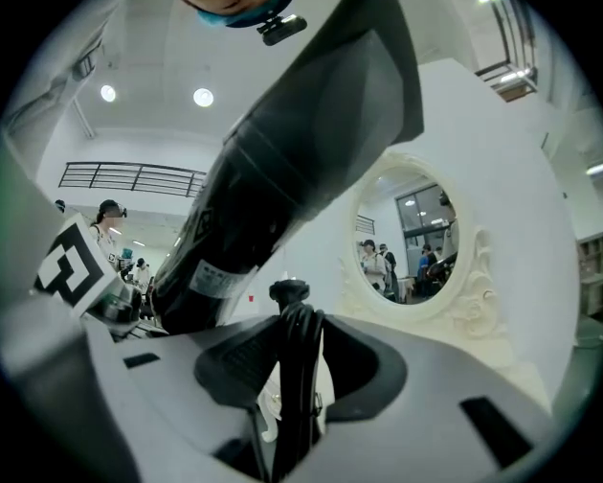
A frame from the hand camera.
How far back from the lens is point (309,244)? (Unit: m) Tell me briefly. Looks like 1.06 meters.
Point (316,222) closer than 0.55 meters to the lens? no
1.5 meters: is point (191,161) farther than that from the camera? yes
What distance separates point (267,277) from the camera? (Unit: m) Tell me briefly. Depth: 1.28 meters.
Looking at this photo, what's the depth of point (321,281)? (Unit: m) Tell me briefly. Looks like 0.91 meters.
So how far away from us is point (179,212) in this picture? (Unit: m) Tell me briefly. About 2.74 meters.
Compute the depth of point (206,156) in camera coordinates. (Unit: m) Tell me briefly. About 3.31 meters from the camera.
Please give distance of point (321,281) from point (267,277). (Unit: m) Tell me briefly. I get 0.58 meters.
